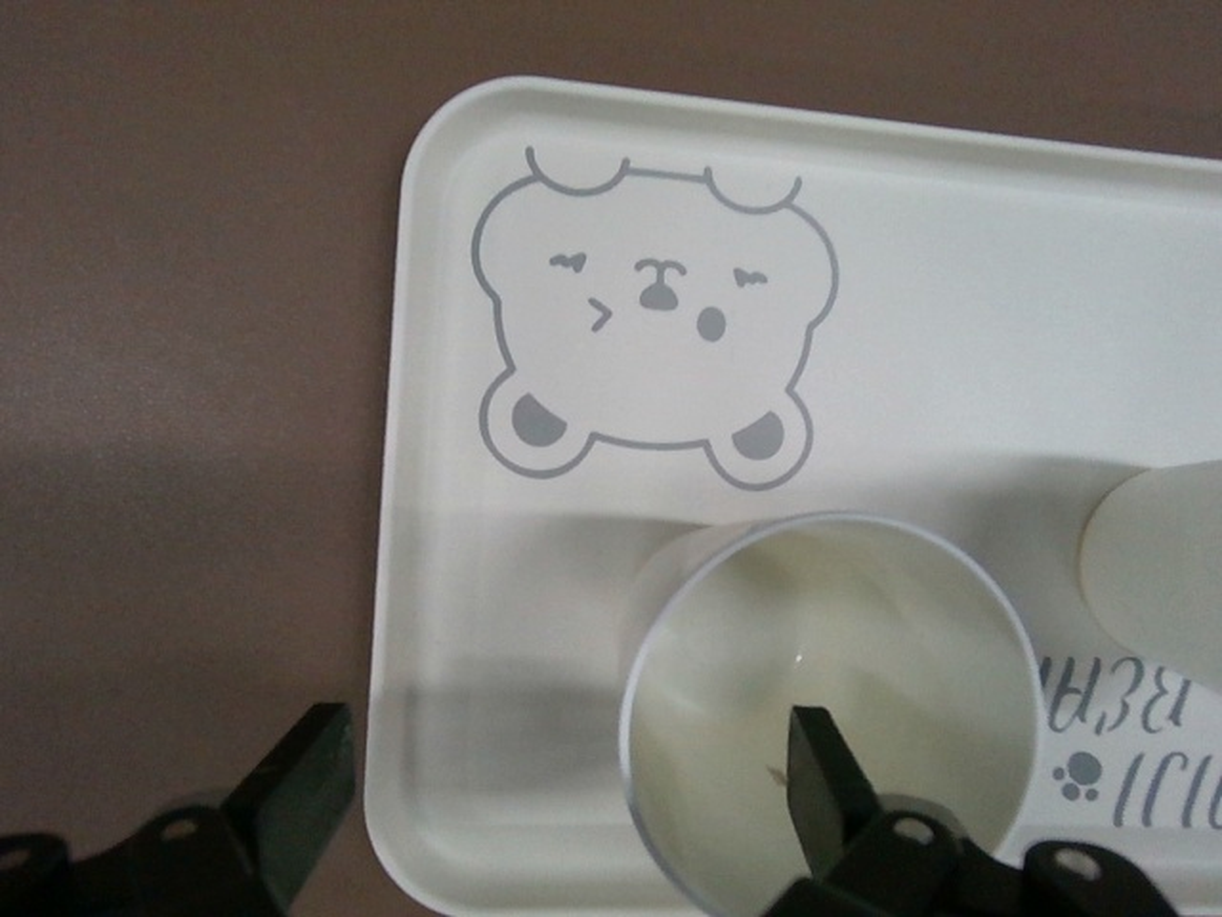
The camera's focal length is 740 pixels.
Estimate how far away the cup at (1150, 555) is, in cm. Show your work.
Physical span ≈ 5.2 cm
Edge pixels: (1150, 470), (1150, 656)
Span in the image = 656 − 470 = 186 px
Depth = focal length × physical span ÷ span in the image = 740 × 5.2 ÷ 186 = 20.7 cm
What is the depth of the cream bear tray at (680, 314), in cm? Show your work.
Physical span ≈ 20.9 cm
Edge pixels: (384, 497), (1100, 497)
Span in the image = 1100 − 384 = 716 px
Depth = focal length × physical span ÷ span in the image = 740 × 20.9 ÷ 716 = 21.6 cm
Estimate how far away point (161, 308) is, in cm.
19.6
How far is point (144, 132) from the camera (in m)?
0.195
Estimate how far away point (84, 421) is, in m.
0.194
